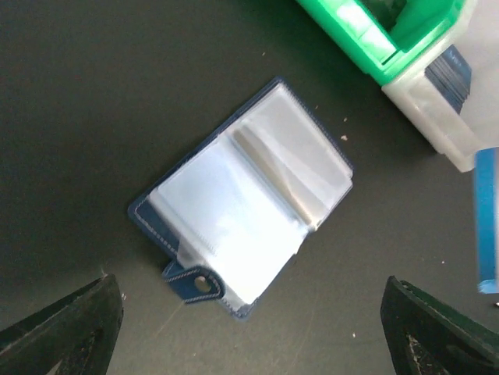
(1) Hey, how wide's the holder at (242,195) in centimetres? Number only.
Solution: 10.0
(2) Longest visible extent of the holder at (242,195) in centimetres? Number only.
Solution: 15.9
